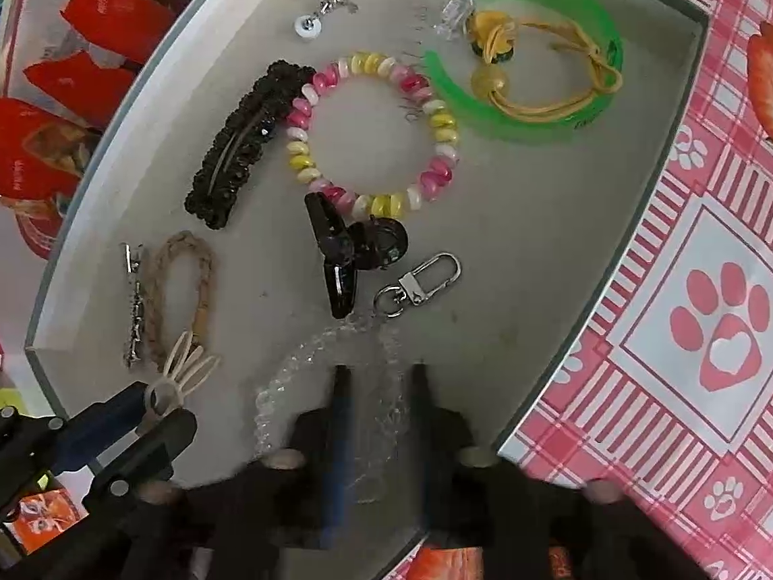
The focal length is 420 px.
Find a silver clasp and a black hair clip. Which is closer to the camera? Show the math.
Silver clasp: pixel (400, 293), depth ≈ 13.9 cm
Black hair clip: pixel (235, 150), depth ≈ 16.1 cm
Compare the depths: 13.9 < 16.1
Answer: silver clasp
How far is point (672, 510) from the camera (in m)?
0.105
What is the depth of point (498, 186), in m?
0.134
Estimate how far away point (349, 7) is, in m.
0.161
